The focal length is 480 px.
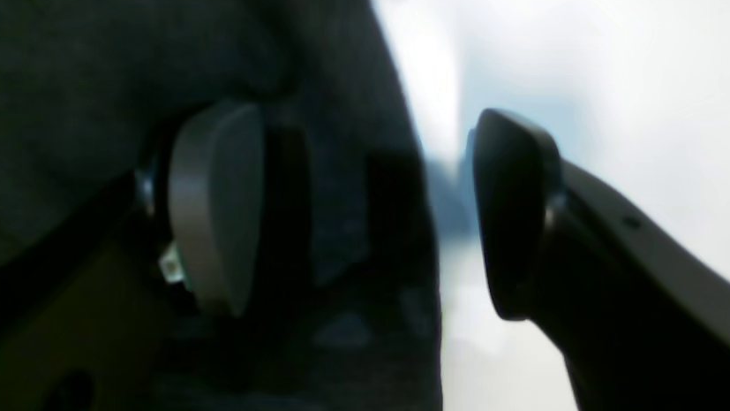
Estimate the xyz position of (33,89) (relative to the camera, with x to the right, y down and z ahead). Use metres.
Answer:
(-0.092, -0.032, 0.132)

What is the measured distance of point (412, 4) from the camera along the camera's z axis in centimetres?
12.6

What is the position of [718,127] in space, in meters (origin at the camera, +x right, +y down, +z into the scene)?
(0.093, -0.021, 0.127)

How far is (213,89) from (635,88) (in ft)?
0.367

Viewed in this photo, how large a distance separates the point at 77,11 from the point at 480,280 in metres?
0.133

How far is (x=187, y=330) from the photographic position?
15.2cm

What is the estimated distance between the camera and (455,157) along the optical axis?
0.436 feet

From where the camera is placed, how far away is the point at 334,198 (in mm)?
131

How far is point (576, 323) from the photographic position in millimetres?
78

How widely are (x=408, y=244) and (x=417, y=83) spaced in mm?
44

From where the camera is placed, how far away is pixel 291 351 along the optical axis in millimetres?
149

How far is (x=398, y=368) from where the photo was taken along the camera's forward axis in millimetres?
146

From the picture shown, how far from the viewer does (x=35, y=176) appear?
0.143 m

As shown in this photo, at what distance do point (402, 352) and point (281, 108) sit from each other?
0.078 m

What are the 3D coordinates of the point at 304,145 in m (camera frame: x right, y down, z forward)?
(-0.016, -0.016, 0.127)

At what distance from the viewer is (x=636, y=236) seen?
7.1 cm

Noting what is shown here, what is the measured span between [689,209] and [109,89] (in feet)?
0.535

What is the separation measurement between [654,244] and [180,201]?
7.3cm
